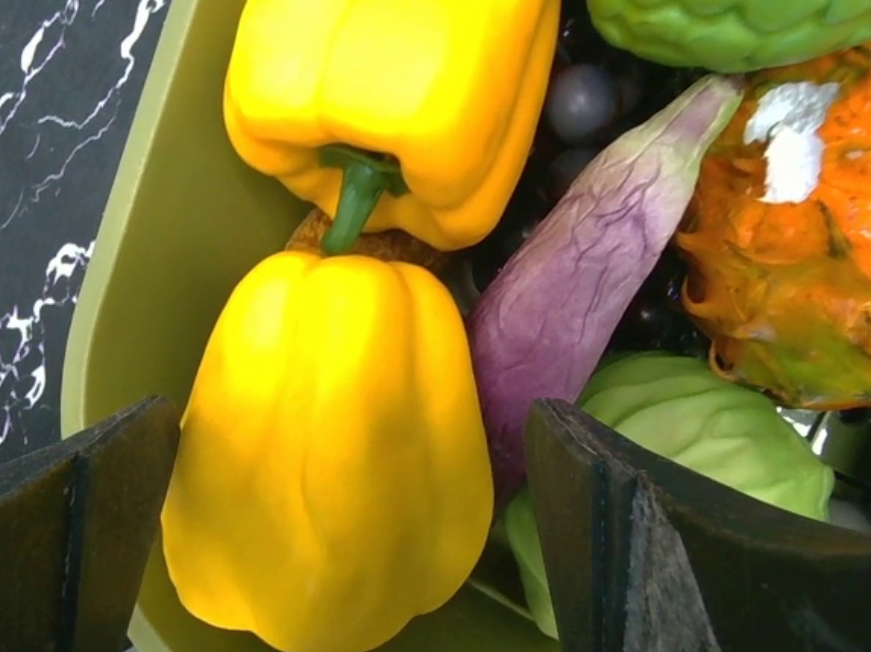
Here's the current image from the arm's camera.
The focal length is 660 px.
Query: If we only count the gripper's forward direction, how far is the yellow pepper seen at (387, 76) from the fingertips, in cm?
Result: 4.0 cm.
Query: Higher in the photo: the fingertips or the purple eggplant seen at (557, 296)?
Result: The purple eggplant seen at (557, 296).
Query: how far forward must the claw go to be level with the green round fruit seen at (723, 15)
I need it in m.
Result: 0.040 m.
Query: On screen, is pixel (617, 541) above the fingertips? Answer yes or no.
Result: No.
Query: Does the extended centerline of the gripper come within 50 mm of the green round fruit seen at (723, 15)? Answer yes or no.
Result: No.
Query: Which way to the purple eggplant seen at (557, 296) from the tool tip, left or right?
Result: Right.
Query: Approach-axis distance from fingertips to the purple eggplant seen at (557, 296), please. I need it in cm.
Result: 2.7 cm.
